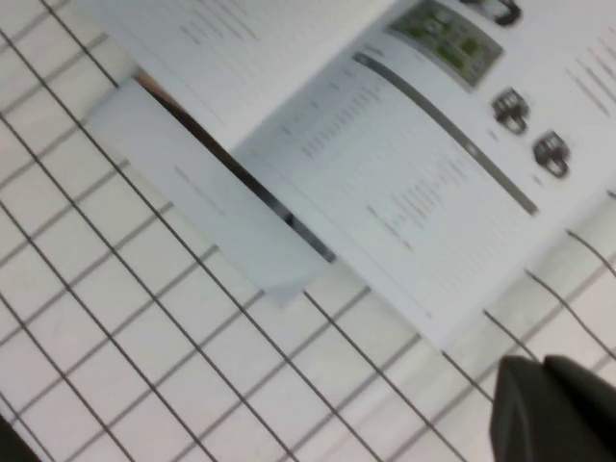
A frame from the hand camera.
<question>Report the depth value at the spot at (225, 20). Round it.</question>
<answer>44 cm</answer>
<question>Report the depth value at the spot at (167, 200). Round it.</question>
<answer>42 cm</answer>
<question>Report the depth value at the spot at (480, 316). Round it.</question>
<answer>39 cm</answer>
